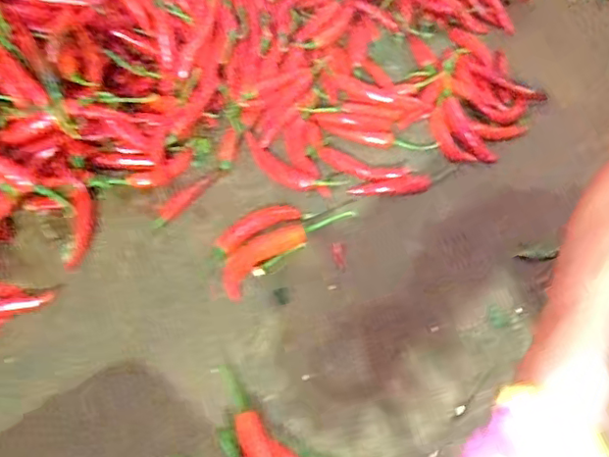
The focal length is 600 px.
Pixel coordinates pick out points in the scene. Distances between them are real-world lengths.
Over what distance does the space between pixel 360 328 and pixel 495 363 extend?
0.134m

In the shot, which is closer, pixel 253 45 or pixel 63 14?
pixel 63 14

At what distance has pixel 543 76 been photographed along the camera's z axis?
0.937m

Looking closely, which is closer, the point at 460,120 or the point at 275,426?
the point at 275,426

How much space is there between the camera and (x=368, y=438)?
1.746 feet

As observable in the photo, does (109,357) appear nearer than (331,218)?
Yes

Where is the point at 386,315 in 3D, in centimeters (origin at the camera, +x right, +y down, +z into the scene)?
(8.4, 8.9, 61.9)

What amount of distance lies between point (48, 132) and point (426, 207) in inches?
16.82

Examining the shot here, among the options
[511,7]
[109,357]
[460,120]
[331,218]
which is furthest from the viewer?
[511,7]

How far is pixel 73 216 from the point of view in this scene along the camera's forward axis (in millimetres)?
657

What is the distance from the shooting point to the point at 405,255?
66.4 cm

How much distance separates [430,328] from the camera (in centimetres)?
61.0

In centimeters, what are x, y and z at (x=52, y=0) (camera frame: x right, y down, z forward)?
(-26.9, -24.3, 64.4)

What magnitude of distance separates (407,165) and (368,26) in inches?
10.62

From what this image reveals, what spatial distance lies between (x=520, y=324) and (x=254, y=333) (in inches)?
10.46

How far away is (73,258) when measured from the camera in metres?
0.650

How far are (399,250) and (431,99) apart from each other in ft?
0.755

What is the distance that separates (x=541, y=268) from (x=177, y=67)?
0.500 metres

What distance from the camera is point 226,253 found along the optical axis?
0.642 metres

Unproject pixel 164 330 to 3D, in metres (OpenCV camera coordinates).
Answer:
(-0.140, 0.102, 0.602)

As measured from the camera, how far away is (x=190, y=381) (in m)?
0.560

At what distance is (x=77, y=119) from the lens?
0.657 metres

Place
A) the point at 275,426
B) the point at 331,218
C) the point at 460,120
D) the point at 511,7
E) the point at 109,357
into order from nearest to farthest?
1. the point at 275,426
2. the point at 109,357
3. the point at 331,218
4. the point at 460,120
5. the point at 511,7
